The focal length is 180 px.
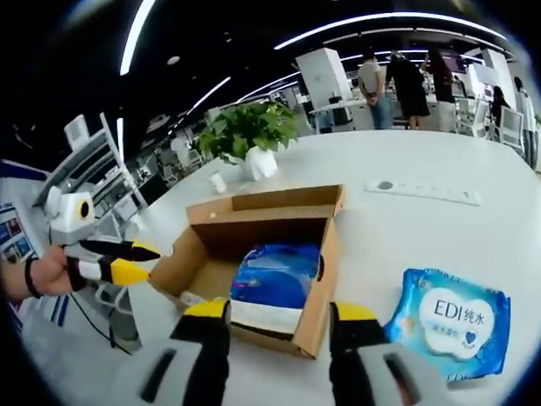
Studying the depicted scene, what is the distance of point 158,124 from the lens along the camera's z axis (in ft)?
15.378

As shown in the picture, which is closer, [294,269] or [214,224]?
[294,269]

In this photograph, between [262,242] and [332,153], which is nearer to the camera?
[262,242]

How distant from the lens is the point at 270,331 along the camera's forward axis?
0.474 feet

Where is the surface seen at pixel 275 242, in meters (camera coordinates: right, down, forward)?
(0.007, 0.061, 0.273)

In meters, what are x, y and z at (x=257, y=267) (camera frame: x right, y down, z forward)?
(-0.018, 0.085, 0.233)

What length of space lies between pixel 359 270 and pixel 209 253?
31.3 centimetres

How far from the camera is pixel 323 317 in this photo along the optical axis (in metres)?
0.162

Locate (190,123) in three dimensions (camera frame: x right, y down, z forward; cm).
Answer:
(-266.8, -271.0, 532.7)

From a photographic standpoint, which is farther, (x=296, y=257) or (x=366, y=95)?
(x=366, y=95)

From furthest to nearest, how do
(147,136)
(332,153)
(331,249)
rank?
(147,136) → (332,153) → (331,249)

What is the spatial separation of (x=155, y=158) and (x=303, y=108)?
499.1 centimetres

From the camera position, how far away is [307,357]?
0.151 m

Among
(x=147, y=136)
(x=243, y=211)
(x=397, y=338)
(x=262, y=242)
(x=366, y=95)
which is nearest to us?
(x=397, y=338)

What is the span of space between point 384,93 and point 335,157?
7.284 ft

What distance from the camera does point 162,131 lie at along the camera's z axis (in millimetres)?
4922

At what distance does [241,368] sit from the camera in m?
0.159

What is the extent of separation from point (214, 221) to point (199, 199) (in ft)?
1.679

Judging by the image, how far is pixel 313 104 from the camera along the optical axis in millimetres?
4984

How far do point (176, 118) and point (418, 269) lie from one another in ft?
21.521

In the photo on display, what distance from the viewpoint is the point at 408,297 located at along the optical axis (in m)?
0.129

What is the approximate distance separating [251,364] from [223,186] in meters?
0.668

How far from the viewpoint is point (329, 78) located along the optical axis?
424.2cm
